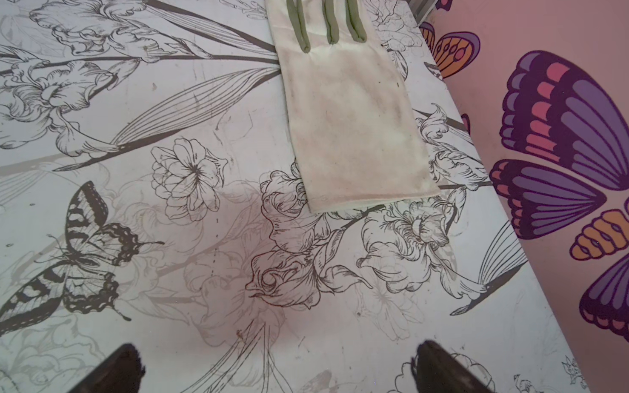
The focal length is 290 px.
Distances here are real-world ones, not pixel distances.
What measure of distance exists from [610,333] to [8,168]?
497 mm

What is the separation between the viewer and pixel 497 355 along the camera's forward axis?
240 millimetres

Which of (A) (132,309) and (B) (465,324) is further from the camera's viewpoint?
(B) (465,324)

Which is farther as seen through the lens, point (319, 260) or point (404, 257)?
point (404, 257)

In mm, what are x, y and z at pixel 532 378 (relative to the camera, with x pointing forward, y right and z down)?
(244, 165, 131)

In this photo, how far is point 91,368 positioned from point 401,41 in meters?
0.42

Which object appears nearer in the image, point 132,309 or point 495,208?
point 132,309

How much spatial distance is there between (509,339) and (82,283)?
12.30 inches

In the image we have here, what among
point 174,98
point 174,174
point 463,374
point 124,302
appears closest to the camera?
point 463,374

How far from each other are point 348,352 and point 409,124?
0.650ft

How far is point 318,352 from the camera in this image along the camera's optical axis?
0.19 meters

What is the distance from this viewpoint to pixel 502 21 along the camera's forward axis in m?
0.36

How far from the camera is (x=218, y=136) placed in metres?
0.23

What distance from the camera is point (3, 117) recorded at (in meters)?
0.17

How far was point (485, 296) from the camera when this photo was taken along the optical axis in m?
0.26

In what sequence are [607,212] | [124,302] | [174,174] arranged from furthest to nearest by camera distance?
[607,212]
[174,174]
[124,302]

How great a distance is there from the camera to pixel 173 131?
0.701 feet

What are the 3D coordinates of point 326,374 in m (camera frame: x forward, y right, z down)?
(0.187, 0.006, 0.107)

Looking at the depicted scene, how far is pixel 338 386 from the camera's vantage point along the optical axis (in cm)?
18.7

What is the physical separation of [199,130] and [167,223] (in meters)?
0.08

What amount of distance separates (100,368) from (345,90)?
269 millimetres

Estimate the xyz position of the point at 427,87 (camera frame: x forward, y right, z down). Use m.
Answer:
(0.351, 0.126, -0.117)

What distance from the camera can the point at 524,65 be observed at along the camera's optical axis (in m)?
0.34
